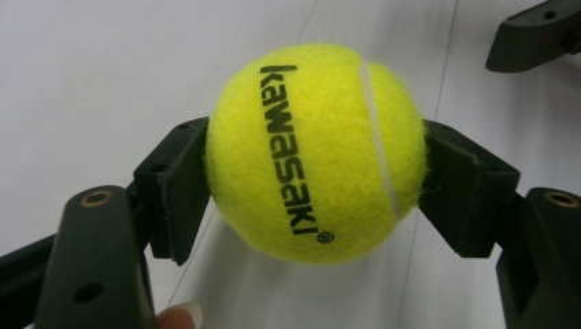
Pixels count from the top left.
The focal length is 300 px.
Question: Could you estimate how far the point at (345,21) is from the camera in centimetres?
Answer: 19.5

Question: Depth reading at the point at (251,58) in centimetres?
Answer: 16.9

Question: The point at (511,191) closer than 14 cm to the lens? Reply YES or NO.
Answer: YES

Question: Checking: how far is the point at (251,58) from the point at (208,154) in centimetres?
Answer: 10.2

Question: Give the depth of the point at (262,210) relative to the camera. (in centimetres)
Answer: 7.5

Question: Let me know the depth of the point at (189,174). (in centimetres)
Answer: 8.4

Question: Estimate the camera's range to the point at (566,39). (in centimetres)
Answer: 9.8

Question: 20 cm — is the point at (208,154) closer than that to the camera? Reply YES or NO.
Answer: YES

